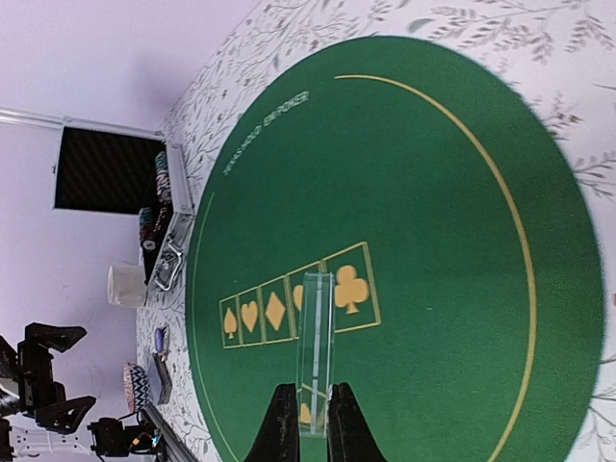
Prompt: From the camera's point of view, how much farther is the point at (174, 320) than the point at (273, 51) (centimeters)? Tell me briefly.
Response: Estimated 15.2 centimetres.

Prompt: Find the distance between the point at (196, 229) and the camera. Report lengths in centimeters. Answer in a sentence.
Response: That's 45.3 centimetres.

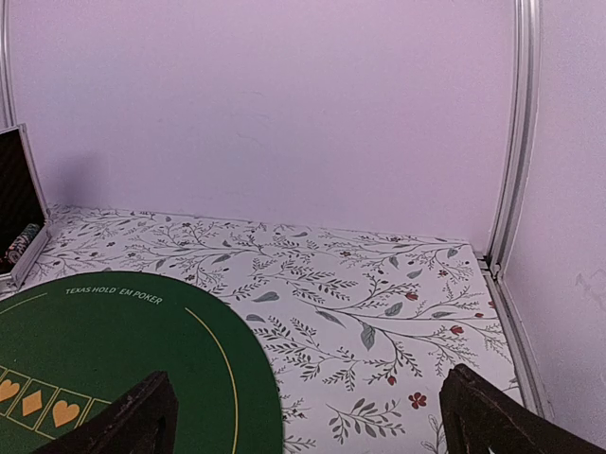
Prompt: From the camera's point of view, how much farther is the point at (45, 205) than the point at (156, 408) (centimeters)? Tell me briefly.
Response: Estimated 43.5 centimetres.

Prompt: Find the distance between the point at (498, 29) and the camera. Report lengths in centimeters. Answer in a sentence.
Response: That's 33.8 centimetres.

